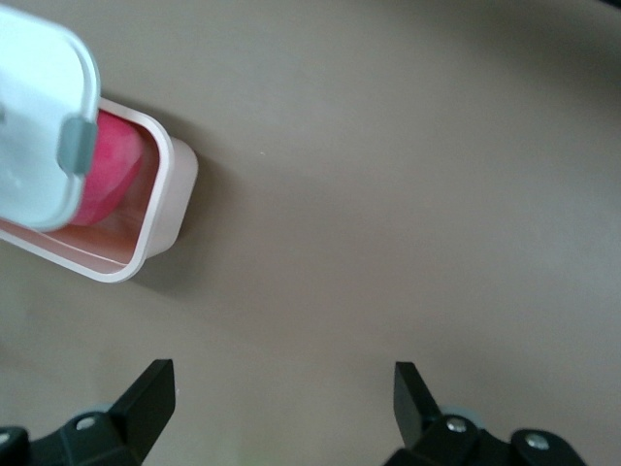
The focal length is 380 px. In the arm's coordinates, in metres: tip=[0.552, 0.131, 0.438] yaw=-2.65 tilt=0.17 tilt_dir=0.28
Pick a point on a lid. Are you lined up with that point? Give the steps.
Lid: pixel (49, 70)
Going straight down, the gripper lands at: (349, 249)
Gap right in the image ≈ -0.309 m
Gap up in the image ≈ 0.219 m
Image right, in the arm's axes = (cos(yaw), sin(yaw)) = (cos(-2.65), sin(-2.65)) = (-0.882, -0.472)
Image up, in the arm's axes = (-sin(yaw), cos(yaw)) = (0.472, -0.882)
Move = gap right · image right + gap up · image up = -0.309 · (-0.882, -0.472) + 0.219 · (0.472, -0.882) = (0.376, -0.047) m
New position = tip + move = (0.552, 0.131) + (0.376, -0.047) = (0.928, 0.084) m
Length of the move = √(0.376² + (-0.047)²) = 0.379 m
Lined up (within 0.02 m)? 0.379 ≥ 0.02, so no
